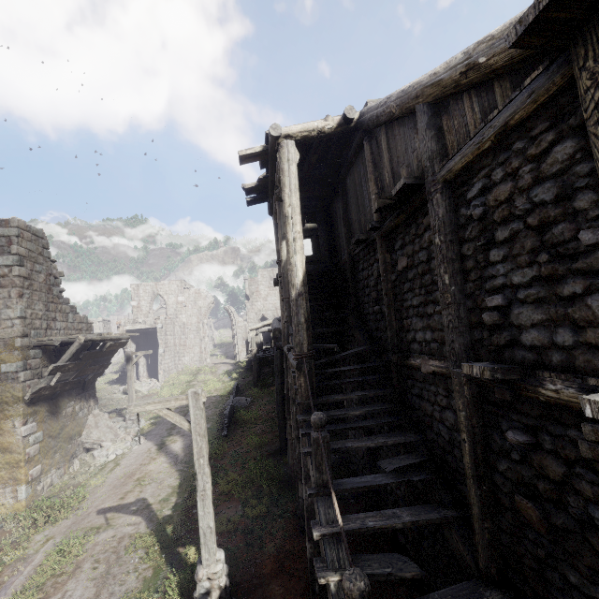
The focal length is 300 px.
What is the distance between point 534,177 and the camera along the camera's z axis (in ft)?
9.96

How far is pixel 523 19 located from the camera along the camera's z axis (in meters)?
2.33

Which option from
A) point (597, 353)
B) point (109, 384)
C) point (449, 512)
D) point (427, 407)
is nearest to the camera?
point (597, 353)

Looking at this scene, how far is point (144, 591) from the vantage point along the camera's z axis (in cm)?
718

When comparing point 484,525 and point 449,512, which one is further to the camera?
point 449,512

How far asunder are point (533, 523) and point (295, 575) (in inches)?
250

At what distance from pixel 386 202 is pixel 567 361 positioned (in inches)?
145

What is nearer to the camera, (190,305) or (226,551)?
(226,551)

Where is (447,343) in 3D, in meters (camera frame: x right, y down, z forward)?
(2.18, 0.65, 4.39)

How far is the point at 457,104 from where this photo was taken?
4.17 m

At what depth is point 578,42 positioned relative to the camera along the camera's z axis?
239 centimetres

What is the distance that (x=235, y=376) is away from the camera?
95.8 feet

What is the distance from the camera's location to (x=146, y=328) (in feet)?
100

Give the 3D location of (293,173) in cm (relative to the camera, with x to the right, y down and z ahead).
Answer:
(-14, -297, 706)

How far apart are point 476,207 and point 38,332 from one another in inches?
646

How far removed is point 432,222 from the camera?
4621mm

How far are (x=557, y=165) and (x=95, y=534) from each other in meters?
13.8

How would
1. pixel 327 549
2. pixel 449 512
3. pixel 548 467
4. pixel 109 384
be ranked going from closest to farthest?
pixel 548 467, pixel 327 549, pixel 449 512, pixel 109 384

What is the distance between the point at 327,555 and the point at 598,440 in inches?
144

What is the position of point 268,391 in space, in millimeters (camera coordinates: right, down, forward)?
(-2398, 7051, 22906)

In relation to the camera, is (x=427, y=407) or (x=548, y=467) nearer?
(x=548, y=467)

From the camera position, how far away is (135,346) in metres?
31.5

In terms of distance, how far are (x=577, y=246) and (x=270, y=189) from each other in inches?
332
